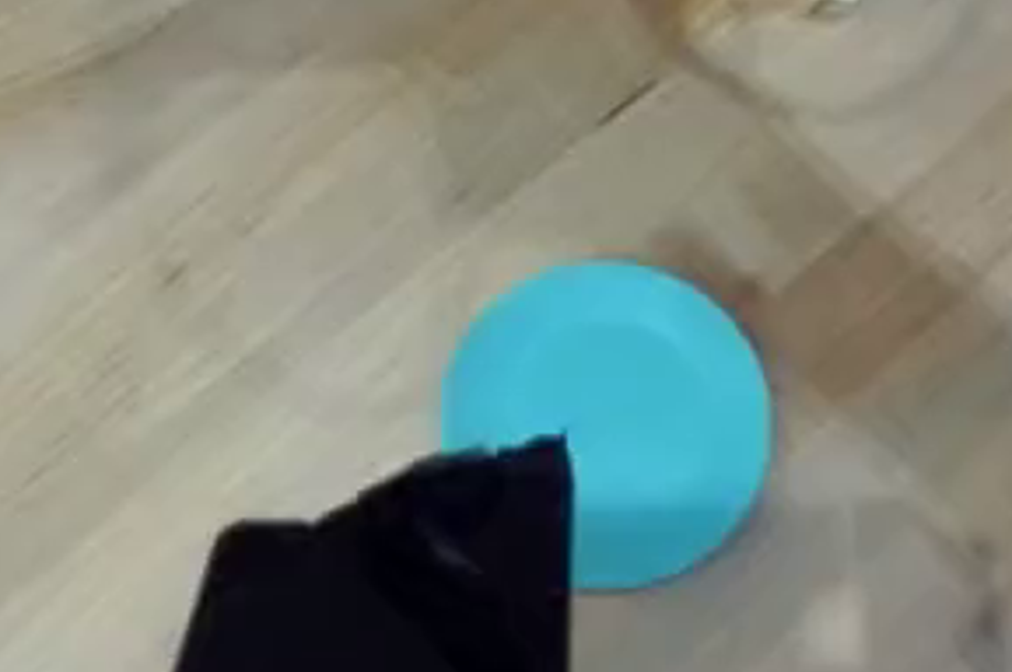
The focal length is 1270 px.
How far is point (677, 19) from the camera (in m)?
0.484
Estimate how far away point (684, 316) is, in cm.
45.1
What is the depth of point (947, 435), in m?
0.452
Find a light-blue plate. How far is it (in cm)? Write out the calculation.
Pixel: (607, 362)
Opposite edges: (508, 295), (729, 533)
Apparent span = √((729 - 508)² + (533 - 295)²) = 325 px
Real span ≈ 11.4 cm
Depth = focal length · real span / apparent span = 1270 · 11.4 / 325 = 44.5 cm
